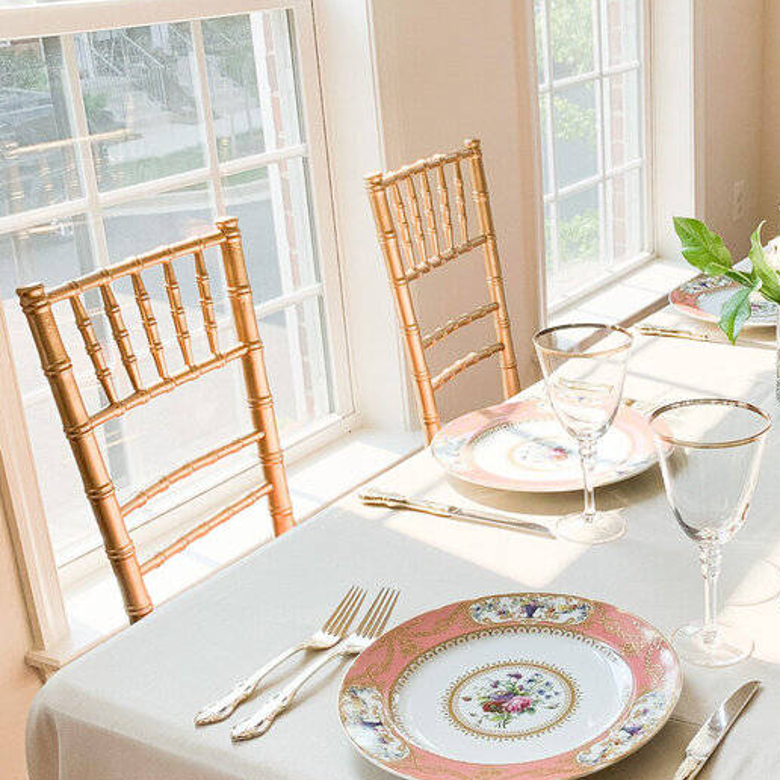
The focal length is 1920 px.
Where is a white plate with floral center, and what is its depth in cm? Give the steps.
Pixel: (508, 691)
Opposite edges: (340, 711), (679, 671)
Apparent size = sqrt((679 - 340)^2 + (711 - 671)^2) = 341 px
Actual size: about 26.9 cm
Depth = focal length * actual size / apparent size = 1920 * 26.9 / 341 = 151.5 cm
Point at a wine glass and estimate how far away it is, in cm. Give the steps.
Pixel: (709, 499)
Opposite edges: (709, 399), (714, 667)
Apparent size = sqrt((714 - 709)^2 + (667 - 399)^2) = 268 px
Actual size: about 21.1 cm
Depth = focal length * actual size / apparent size = 1920 * 21.1 / 268 = 151.2 cm
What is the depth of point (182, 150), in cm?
256.0
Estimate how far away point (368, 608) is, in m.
1.67
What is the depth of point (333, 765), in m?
1.46
